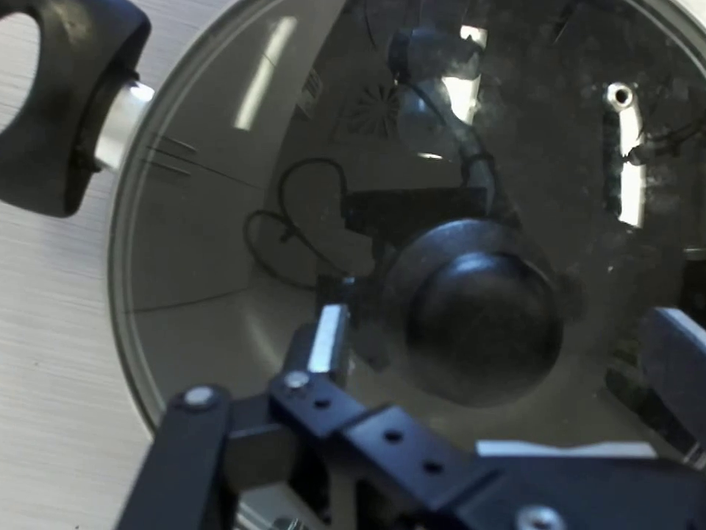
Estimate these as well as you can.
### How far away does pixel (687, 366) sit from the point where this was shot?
Depth: 5.2 in.

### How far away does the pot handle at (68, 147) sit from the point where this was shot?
Depth: 7.9 in.

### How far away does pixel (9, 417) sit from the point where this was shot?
Depth: 12.9 in.

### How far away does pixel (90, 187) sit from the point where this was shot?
Depth: 11.9 in.

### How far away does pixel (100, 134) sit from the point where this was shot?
Depth: 8.2 in.

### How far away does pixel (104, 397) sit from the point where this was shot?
Depth: 12.8 in.

